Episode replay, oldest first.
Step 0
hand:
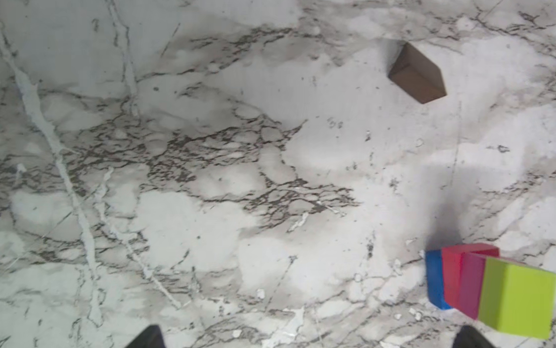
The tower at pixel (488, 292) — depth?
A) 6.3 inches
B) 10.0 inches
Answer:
A)
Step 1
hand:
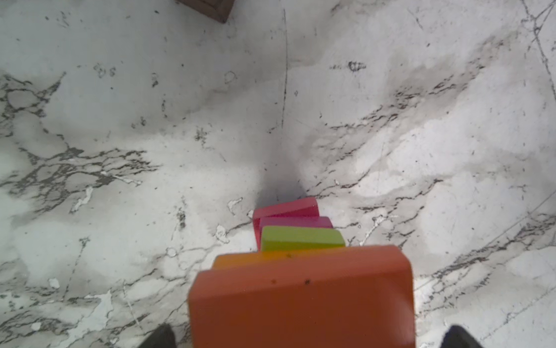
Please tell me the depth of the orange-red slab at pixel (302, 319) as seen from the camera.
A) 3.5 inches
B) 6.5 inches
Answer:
A)
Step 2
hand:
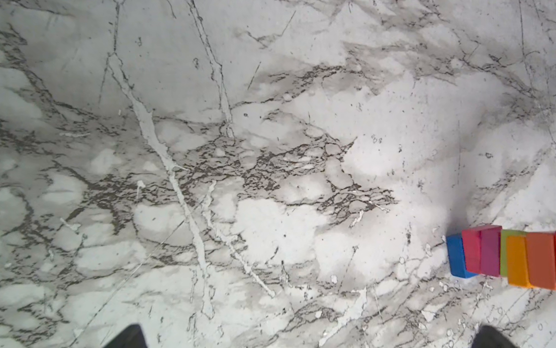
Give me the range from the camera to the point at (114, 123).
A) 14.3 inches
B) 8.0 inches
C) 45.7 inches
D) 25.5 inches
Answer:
B)
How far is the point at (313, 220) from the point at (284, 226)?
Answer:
0.9 inches
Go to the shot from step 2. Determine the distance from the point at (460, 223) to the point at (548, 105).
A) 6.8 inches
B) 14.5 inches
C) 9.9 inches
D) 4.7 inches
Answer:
A)
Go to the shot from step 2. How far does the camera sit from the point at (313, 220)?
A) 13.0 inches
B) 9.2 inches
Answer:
B)
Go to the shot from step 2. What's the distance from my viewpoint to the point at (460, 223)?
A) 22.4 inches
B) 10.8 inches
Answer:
B)
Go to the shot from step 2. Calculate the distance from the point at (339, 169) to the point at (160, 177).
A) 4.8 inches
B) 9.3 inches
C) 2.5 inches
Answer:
A)
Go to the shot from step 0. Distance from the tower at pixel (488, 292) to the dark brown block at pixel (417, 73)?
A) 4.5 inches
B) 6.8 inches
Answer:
A)
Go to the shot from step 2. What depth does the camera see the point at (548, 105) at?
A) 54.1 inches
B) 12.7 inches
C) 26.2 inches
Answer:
B)
